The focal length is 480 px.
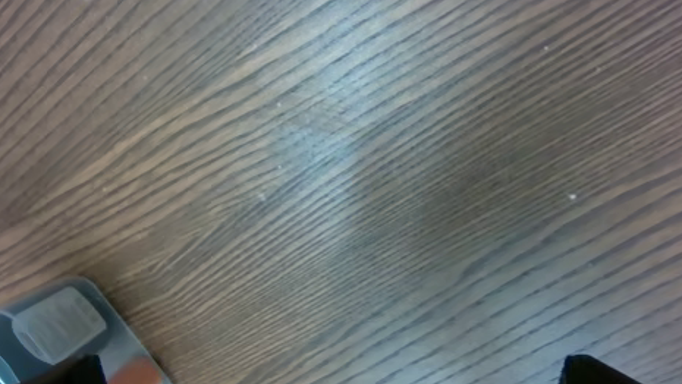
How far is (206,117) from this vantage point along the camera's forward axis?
275 mm

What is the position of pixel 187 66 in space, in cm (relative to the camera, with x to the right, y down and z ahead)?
(-8.8, -7.1, 27.0)

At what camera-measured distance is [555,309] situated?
0.268m

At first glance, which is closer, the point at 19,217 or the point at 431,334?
the point at 431,334

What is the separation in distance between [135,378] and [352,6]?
10.00 inches

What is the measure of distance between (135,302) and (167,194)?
7.9 centimetres

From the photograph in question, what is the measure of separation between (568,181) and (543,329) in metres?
0.085

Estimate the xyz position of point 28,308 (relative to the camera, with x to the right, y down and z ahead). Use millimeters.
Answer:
(-174, 65, 255)

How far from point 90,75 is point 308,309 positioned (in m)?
0.192

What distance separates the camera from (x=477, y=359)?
0.919 ft

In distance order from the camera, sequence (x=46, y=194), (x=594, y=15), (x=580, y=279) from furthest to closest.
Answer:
(x=46, y=194)
(x=580, y=279)
(x=594, y=15)

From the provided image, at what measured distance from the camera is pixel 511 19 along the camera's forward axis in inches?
9.59

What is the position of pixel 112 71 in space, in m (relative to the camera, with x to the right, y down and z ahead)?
(-0.135, -0.071, 0.277)

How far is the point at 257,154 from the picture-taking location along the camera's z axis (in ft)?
0.901

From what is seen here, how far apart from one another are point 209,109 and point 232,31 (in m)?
0.045

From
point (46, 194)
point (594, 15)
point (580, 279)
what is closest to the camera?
point (594, 15)

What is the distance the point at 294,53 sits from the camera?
261 millimetres

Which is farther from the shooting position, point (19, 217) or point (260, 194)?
point (19, 217)

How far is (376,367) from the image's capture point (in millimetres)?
290

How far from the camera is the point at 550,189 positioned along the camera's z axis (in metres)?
0.256

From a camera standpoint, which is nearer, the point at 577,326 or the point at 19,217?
the point at 577,326

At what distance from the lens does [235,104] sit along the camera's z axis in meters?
0.271

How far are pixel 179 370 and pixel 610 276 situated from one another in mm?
269
